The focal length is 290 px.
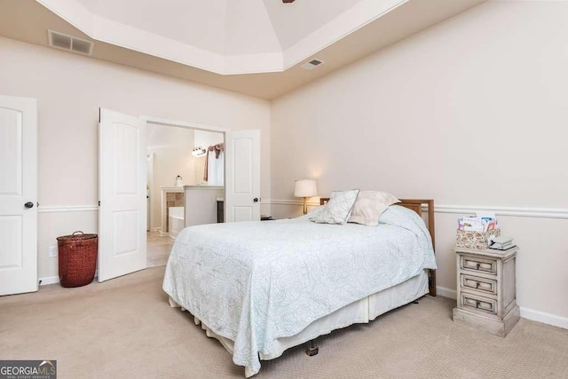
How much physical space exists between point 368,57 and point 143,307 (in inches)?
144

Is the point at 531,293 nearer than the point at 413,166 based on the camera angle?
Yes

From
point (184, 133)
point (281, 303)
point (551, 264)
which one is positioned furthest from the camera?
point (184, 133)

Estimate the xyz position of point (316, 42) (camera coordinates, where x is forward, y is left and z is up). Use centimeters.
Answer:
(352, -39, 177)

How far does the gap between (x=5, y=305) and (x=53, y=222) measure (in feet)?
3.36

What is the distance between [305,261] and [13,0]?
340 cm

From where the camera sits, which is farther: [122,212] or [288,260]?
[122,212]

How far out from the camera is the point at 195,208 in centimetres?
568

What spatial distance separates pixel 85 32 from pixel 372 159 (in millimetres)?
3457

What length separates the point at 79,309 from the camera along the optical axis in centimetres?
252

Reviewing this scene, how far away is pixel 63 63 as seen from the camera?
3.45 m

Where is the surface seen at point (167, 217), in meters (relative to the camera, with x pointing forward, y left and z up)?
(7.12, 2.84, -0.67)

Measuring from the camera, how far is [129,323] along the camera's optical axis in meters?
2.24

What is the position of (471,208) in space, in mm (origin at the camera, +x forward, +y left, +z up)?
(2668, -1714, -170)

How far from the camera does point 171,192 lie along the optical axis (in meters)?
7.31

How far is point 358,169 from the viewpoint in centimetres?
373

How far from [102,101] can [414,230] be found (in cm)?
390

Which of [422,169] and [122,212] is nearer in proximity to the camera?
[422,169]

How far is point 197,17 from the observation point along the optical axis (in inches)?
144

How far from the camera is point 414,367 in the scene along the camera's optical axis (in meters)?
1.68

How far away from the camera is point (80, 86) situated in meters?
3.55

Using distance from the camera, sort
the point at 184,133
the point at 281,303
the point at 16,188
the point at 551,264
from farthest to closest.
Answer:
the point at 184,133
the point at 16,188
the point at 551,264
the point at 281,303

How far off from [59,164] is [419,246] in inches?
156
